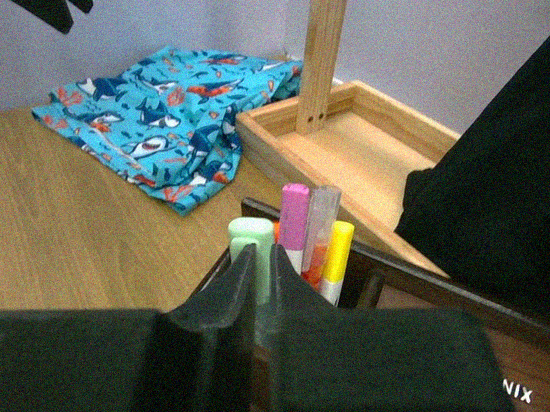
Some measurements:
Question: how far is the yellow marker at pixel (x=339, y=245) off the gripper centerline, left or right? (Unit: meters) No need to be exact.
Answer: 0.04 m to the right or so.

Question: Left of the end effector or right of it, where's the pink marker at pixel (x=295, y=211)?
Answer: Looks like right.

